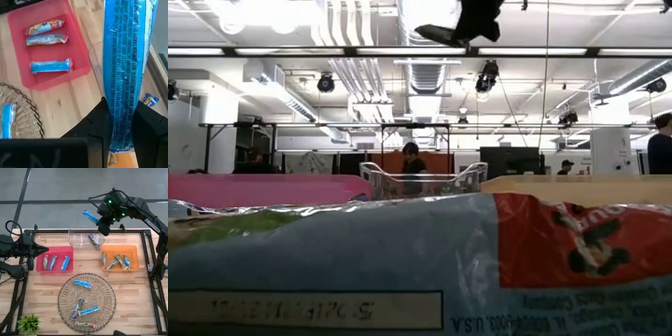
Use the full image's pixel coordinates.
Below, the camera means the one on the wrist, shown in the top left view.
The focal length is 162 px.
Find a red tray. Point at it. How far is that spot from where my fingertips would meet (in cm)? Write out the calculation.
Where the fingertips would meet: at (122, 105), depth ≈ 10.9 cm
Red tray: at (51, 52), depth ≈ 49.7 cm
Ahead = object depth − fingertip depth = 49.7 − 10.9 = 38.8 cm
Right of the fingertips ≈ -18.2 cm
Down from the fingertips ≈ -9.5 cm
Total distance = √(ahead² + right² + down²) = √(38.8² + (-18.2)² + (-9.5)²) = 43.9 cm
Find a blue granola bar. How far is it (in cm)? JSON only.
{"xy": [125, 54], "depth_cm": 7.9}
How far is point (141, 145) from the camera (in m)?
0.079
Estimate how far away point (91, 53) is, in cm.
49.5
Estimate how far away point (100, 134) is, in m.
0.060
